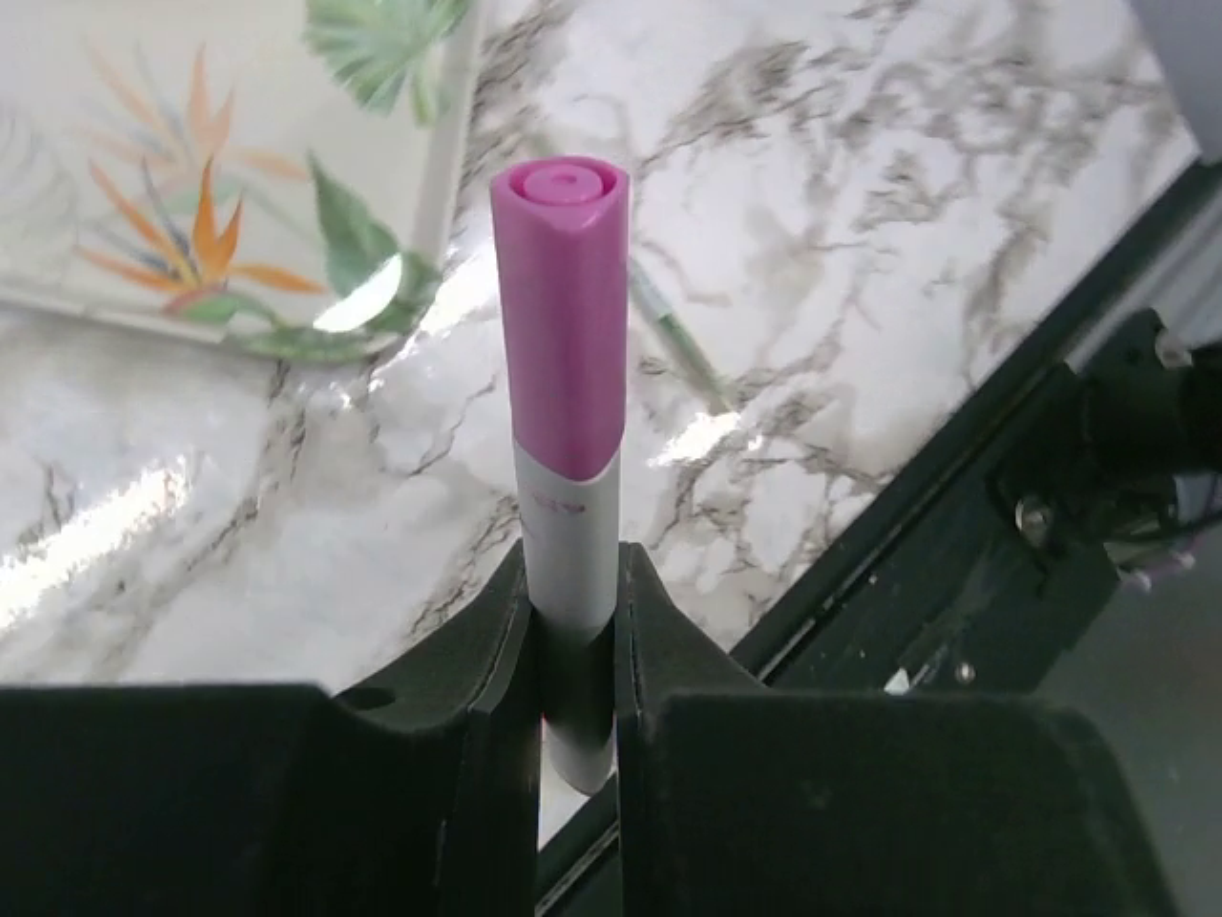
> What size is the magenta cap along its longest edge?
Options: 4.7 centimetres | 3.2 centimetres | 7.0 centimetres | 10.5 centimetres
3.2 centimetres
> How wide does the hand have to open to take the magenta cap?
1.2 centimetres
